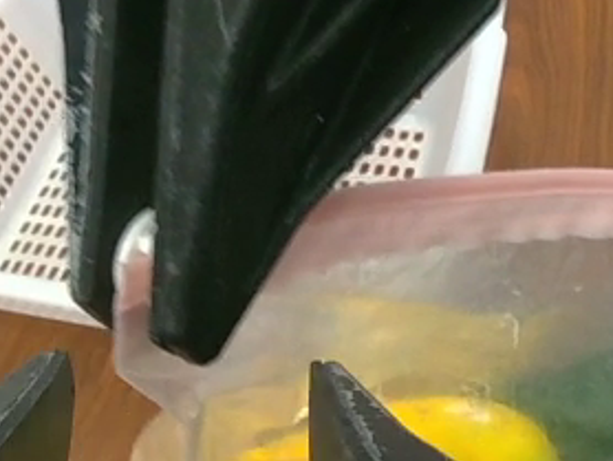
- pixel column 151, row 294 distance from lens: 12 cm
- Euclidean pixel column 417, row 142–pixel column 151, row 294: 47 cm
- lens-to-pixel column 93, row 140 distance: 11 cm
- pixel column 104, row 175 distance to camera: 12 cm
